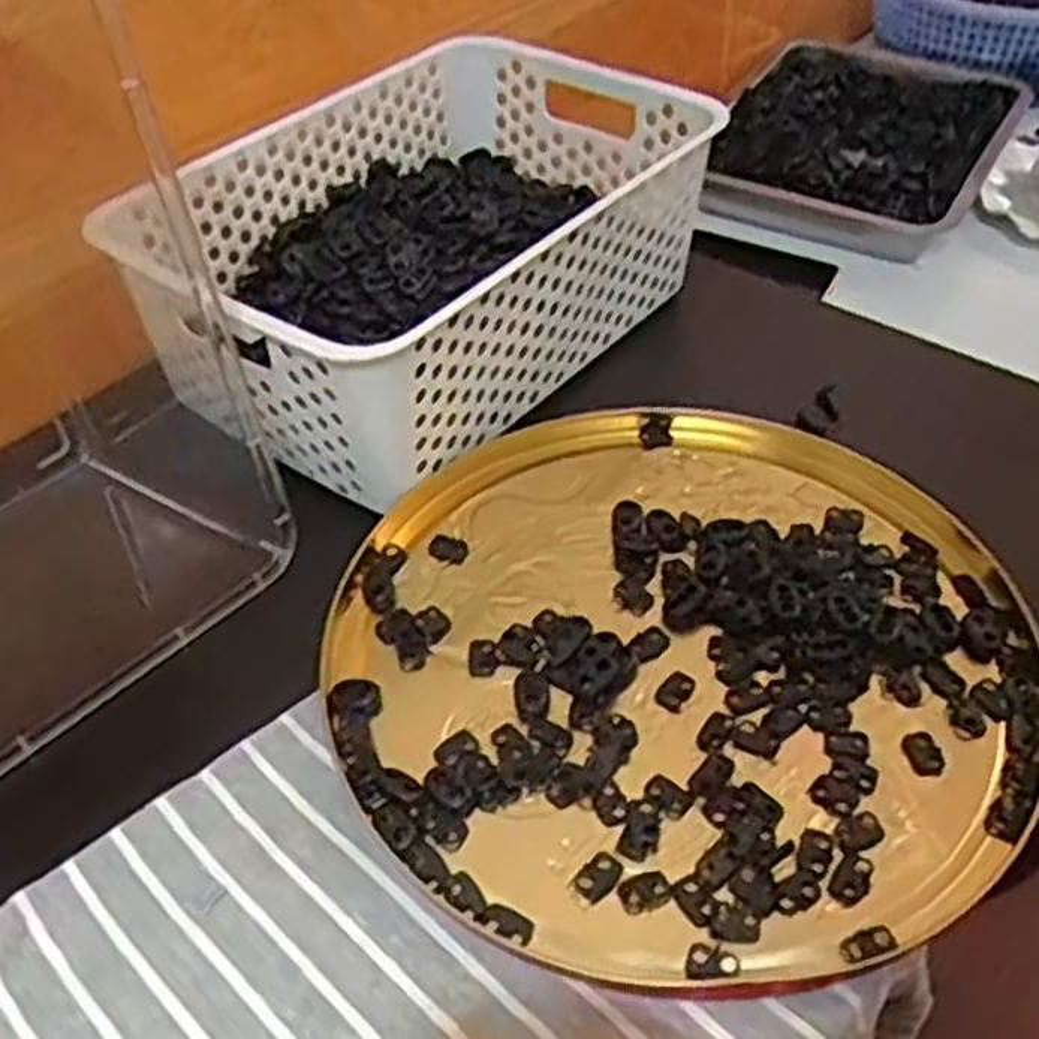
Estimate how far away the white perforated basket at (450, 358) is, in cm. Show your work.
Opposite edges: (176, 395), (700, 93)
True size ≈ 33.7 cm
Size in the image = √((700 − 176)² + (395 − 93)²) = 605 px
Focal length ≈ 1110 px
Distance = focal length × true size ÷ size in the image = 1110 × 33.7 ÷ 605 = 61.8 cm
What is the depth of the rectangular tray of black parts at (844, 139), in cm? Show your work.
Opposite edges: (730, 110), (988, 174)
True size ≈ 23.7 cm
Size in the image = √((988 − 730)² + (174 − 110)²) = 266 px
Distance = focal length × true size ÷ size in the image = 1110 × 23.7 ÷ 266 = 98.9 cm
